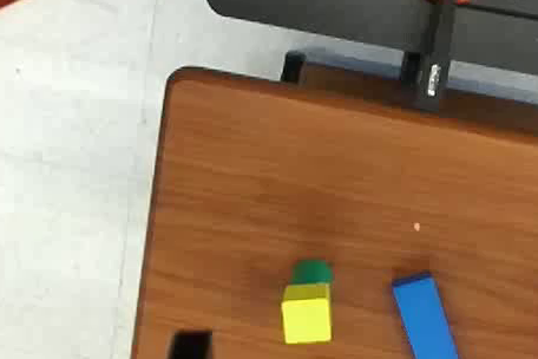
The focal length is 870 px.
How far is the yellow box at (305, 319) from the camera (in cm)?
57.0
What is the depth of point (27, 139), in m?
1.41
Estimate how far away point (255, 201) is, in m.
0.62
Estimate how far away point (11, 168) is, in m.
1.43
